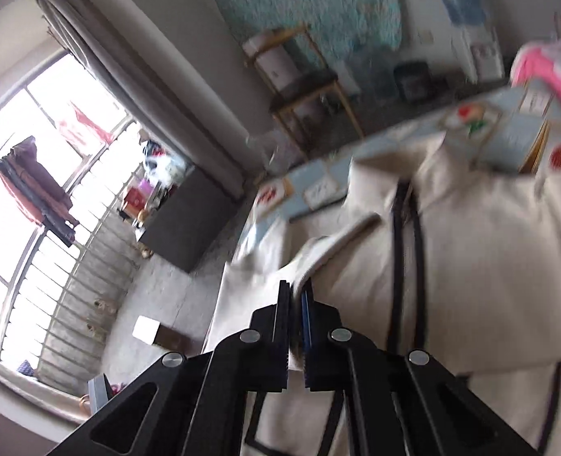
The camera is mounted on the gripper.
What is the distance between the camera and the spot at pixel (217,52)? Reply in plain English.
From where the picture was taken, the spot at pixel (217,52) is about 1.3 meters away.

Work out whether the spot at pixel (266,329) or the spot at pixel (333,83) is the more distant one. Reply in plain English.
Of the spot at pixel (266,329) and the spot at pixel (333,83), the one with the larger depth is the spot at pixel (333,83).

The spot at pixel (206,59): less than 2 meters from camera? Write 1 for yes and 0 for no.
1

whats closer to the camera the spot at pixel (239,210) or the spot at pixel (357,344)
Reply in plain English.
Of the two, the spot at pixel (239,210) and the spot at pixel (357,344), the one nearest the camera is the spot at pixel (357,344).

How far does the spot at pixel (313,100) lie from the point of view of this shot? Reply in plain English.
The camera is separated from the spot at pixel (313,100) by 1.6 meters.

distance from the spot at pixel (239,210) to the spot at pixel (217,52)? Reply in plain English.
Straight-line distance, the spot at pixel (239,210) to the spot at pixel (217,52): 1.1 meters.

